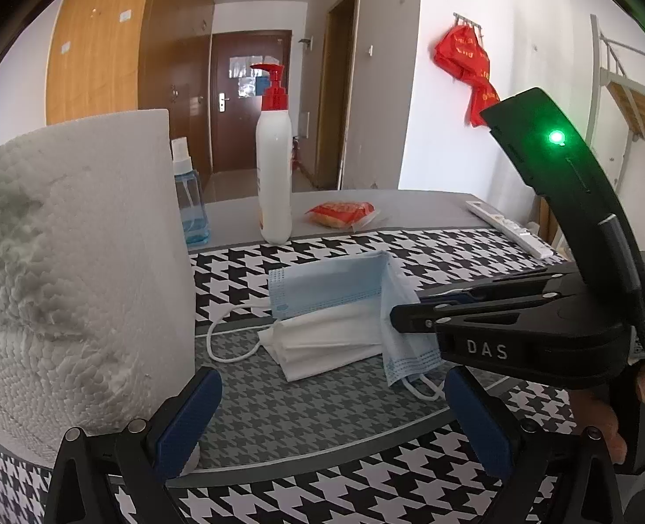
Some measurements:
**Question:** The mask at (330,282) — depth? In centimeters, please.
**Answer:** 18.5 cm

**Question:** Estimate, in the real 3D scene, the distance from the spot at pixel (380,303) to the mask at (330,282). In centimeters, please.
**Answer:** 3.8 cm

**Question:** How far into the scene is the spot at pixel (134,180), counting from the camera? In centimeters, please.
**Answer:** 9.4 cm

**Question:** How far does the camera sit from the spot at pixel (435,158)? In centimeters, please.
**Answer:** 129.1 cm

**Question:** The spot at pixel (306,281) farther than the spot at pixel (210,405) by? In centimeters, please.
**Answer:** 9.7 cm

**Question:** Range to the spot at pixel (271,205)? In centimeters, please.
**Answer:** 27.7 cm

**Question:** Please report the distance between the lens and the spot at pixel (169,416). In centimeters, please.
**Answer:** 6.6 cm

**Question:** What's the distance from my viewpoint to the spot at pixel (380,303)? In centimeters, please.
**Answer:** 18.3 cm

